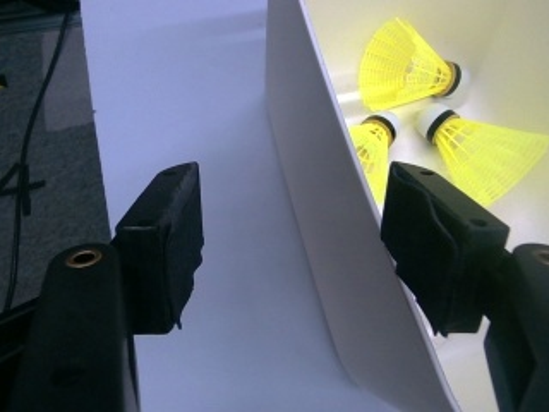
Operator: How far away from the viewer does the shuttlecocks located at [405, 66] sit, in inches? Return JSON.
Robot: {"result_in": 10.1}
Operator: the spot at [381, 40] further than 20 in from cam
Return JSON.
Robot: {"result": false}
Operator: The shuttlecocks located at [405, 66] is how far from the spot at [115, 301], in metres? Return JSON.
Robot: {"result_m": 0.253}
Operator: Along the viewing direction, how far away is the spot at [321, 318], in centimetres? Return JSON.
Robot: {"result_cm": 24.7}
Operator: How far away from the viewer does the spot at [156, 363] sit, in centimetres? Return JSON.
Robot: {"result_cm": 23.0}
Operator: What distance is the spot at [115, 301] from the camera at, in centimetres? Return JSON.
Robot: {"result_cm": 6.2}
